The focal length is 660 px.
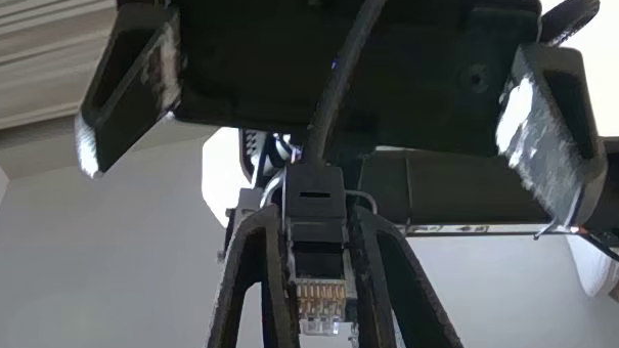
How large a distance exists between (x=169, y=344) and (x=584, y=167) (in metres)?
2.23

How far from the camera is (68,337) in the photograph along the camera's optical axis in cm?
233.7

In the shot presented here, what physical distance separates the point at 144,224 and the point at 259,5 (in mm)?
2516

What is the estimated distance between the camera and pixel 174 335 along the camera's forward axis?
2.27m

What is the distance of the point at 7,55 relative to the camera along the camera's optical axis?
2804 millimetres

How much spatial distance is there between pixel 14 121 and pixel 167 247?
1.07m

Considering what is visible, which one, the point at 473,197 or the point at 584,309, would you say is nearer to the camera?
the point at 473,197

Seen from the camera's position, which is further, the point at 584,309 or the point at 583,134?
the point at 584,309

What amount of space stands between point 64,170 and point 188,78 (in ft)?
9.94

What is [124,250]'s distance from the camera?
258.3 centimetres

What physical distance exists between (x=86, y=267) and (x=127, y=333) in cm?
40.4

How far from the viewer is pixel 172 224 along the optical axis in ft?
8.49

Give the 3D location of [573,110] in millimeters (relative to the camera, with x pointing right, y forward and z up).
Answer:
(68, 180, 16)

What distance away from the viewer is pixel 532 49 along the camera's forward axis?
19.9 cm

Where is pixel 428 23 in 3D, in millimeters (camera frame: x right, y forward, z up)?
(34, 205, 44)

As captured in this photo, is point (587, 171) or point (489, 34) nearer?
point (587, 171)

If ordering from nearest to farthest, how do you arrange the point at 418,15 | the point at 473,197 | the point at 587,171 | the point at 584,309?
the point at 587,171 → the point at 418,15 → the point at 473,197 → the point at 584,309

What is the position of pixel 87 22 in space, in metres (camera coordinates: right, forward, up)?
(-0.917, 2.734, 0.619)

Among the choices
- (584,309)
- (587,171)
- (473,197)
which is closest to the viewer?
(587,171)

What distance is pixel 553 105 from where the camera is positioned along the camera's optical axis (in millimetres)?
180

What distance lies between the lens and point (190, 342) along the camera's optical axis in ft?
7.30

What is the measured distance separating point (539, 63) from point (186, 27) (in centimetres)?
10.3

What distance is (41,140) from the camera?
2996 millimetres
